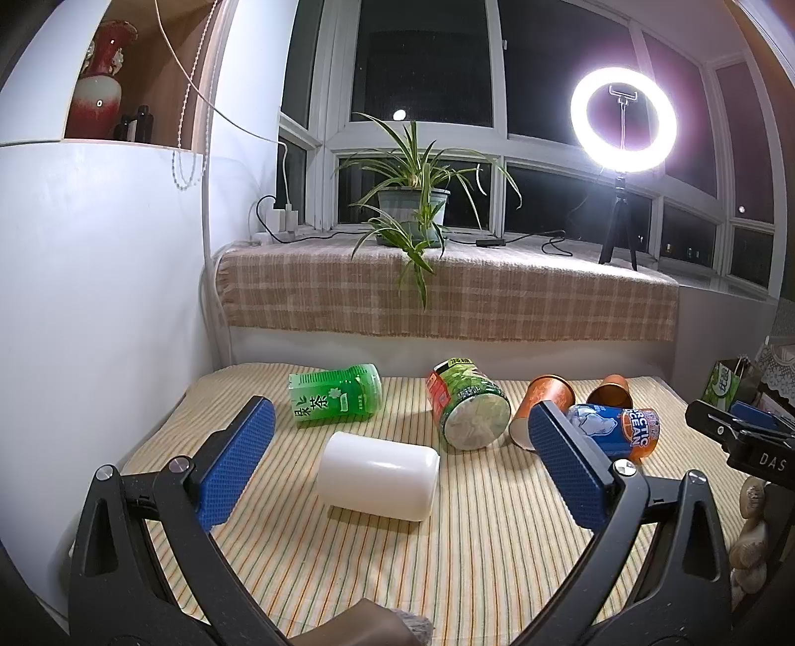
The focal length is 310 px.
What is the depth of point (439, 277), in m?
0.473
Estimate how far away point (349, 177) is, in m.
1.176
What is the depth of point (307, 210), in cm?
112.2
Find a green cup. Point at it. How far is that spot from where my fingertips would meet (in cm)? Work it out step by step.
Where the fingertips would meet: at (397, 395), depth ≈ 13.1 cm
Green cup: at (336, 401), depth ≈ 36.0 cm
Ahead = object depth - fingertip depth = 36.0 - 13.1 = 22.9 cm
Right of the fingertips ≈ -7.6 cm
Down from the fingertips ≈ 7.1 cm
Distance = √(ahead² + right² + down²) = √(22.9² + (-7.6)² + 7.1²) = 25.2 cm
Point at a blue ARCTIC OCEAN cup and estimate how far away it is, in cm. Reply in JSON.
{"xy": [616, 430], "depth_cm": 26.7}
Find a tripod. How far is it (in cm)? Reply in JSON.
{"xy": [619, 208], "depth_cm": 50.9}
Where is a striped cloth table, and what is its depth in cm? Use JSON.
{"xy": [348, 562], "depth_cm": 18.9}
